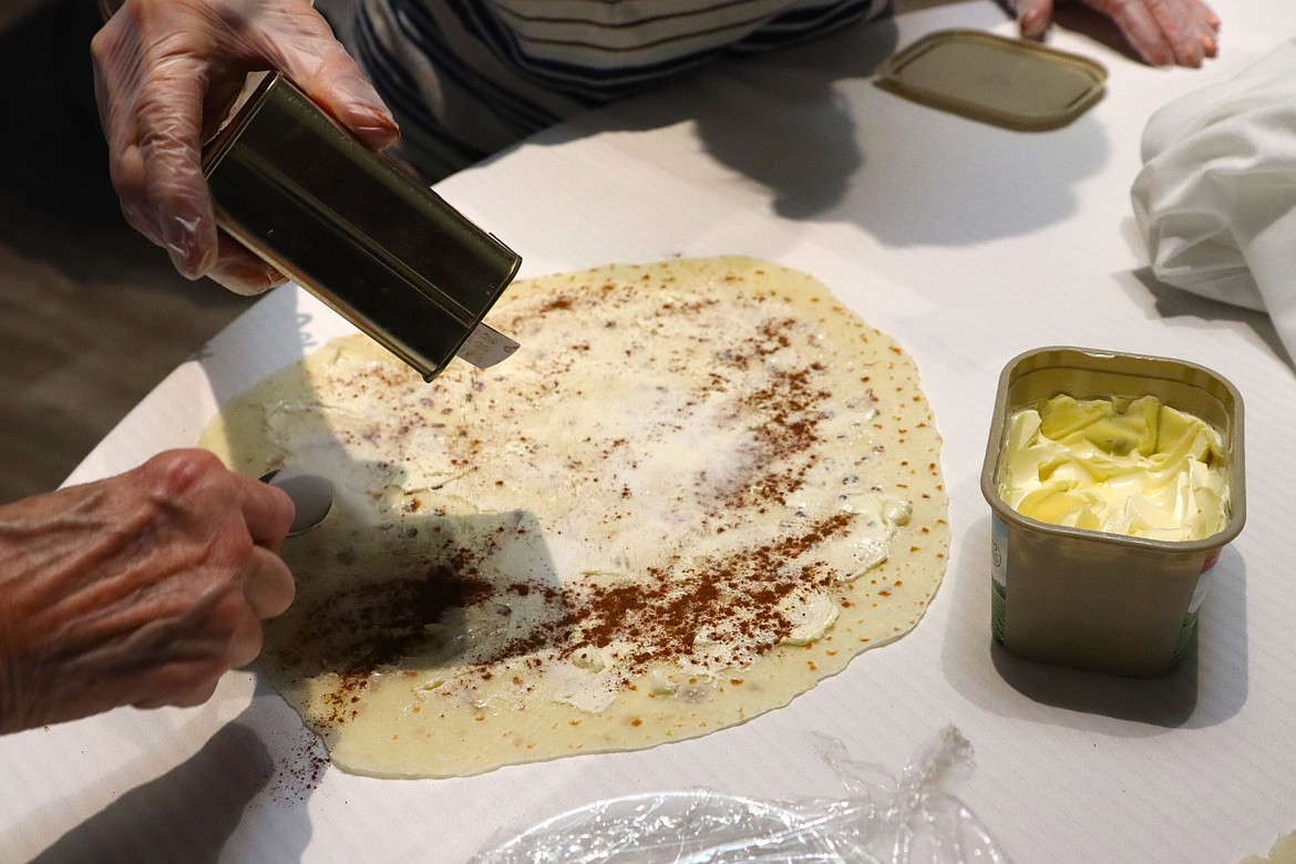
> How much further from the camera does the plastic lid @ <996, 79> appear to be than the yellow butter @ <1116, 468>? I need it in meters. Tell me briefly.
Around 0.374 m, I think.
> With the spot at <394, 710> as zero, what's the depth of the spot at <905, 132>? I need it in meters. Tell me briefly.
Close to 0.334 m.
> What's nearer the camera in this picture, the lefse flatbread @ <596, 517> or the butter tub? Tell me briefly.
The butter tub.
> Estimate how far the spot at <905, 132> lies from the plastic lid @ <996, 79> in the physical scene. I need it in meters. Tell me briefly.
Roughly 0.092 m.
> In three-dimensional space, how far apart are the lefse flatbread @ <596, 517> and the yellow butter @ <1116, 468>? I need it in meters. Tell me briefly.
Just about 0.239 m.
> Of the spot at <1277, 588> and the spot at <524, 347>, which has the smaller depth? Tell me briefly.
The spot at <1277, 588>, by the look of it.
